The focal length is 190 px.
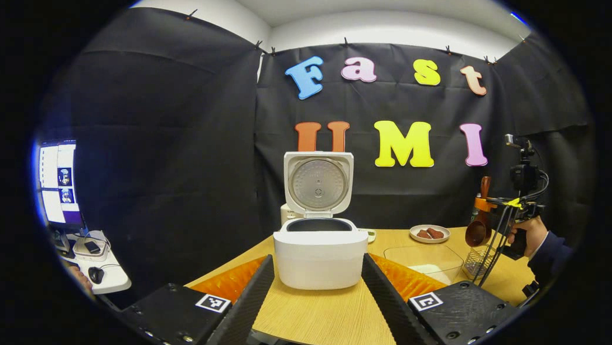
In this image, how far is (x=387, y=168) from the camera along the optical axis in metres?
0.96

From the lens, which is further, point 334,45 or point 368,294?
point 334,45

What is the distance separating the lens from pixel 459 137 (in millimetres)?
806

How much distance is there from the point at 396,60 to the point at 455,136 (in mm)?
678

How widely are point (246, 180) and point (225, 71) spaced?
29.82 inches

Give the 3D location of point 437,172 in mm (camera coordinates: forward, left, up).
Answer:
(863, -740, 2)

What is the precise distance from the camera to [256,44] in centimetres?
101.4

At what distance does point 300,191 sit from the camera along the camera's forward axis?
2.039 feet

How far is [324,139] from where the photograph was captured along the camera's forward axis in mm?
1073

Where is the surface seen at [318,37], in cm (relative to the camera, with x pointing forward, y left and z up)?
(107.1, -6.0, 117.7)

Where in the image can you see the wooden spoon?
[479, 229]

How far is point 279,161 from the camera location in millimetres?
1098

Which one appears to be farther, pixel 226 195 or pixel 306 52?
pixel 306 52

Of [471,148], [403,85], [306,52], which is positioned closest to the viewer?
[471,148]

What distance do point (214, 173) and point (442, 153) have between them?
49.75 inches

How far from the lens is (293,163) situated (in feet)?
1.98

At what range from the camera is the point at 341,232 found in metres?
0.40

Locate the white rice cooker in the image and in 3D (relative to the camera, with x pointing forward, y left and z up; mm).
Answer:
[318,255], at (354, -23, -196)

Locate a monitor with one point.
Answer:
[57,182]

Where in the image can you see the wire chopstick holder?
[475,261]

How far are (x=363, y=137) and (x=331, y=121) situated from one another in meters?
0.22
